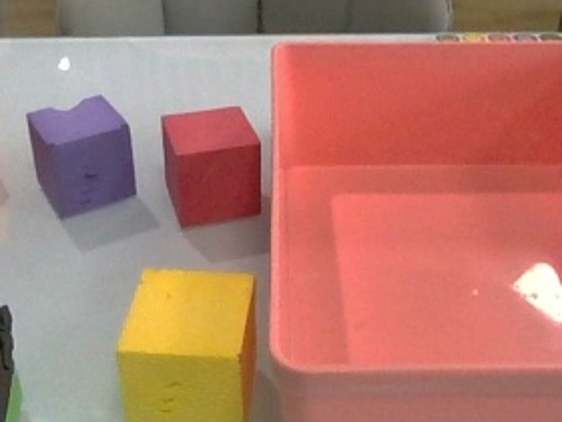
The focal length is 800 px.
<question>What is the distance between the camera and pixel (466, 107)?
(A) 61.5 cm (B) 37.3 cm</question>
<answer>A</answer>
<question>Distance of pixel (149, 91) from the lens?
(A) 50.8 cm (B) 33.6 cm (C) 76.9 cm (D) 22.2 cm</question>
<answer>C</answer>
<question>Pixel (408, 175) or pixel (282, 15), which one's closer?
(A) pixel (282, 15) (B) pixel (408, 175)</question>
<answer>B</answer>
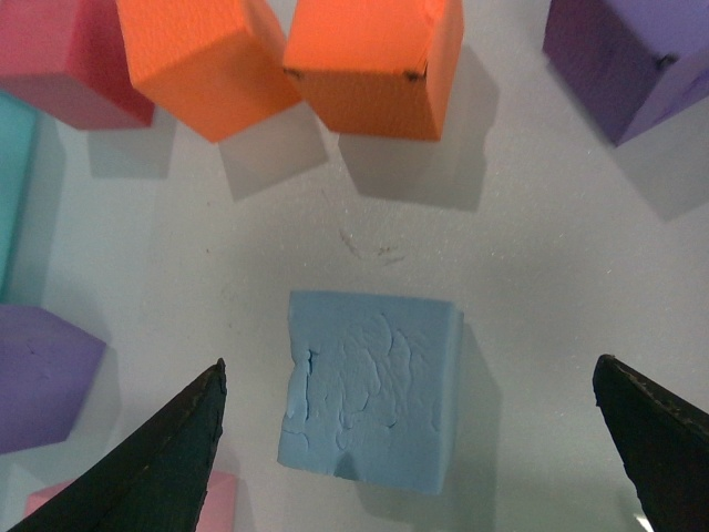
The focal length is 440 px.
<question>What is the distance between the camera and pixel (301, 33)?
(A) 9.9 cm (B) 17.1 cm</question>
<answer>B</answer>
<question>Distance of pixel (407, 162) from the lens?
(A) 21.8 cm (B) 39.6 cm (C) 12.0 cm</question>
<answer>A</answer>
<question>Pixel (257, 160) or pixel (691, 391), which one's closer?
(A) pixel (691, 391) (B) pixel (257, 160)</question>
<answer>A</answer>
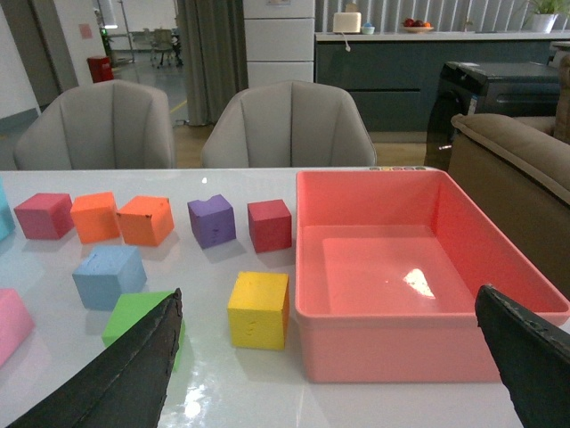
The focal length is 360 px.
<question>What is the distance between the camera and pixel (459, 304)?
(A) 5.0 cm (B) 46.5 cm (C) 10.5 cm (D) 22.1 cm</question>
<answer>B</answer>
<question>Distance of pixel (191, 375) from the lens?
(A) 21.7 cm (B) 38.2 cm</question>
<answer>B</answer>
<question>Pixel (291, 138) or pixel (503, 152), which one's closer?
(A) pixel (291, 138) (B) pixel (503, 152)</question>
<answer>A</answer>
